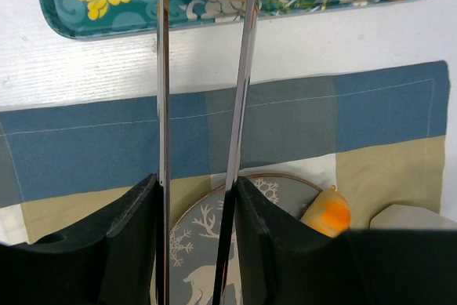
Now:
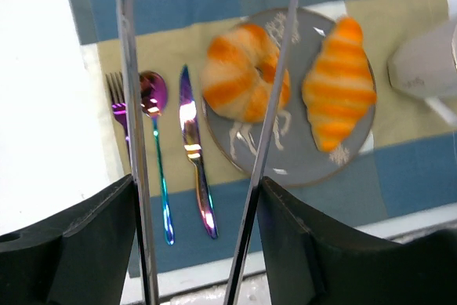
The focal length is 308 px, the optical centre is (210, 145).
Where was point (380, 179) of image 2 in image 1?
out of view
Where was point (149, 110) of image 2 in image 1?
hidden
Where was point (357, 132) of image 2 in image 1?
hidden
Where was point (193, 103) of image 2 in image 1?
hidden
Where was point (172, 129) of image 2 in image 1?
hidden
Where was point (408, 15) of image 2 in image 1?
[402, 170]
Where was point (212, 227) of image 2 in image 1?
out of view
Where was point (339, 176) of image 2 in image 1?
out of view
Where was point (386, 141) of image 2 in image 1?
hidden
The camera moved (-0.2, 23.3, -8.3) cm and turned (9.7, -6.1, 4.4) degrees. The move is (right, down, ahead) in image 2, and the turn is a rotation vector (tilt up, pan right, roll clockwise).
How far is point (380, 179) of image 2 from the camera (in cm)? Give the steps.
Match in image 1: out of view, so can't triangulate
Depth: about 39.3 cm
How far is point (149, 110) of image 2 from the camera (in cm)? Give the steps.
Match in image 1: hidden, so can't triangulate
Depth: about 35.7 cm
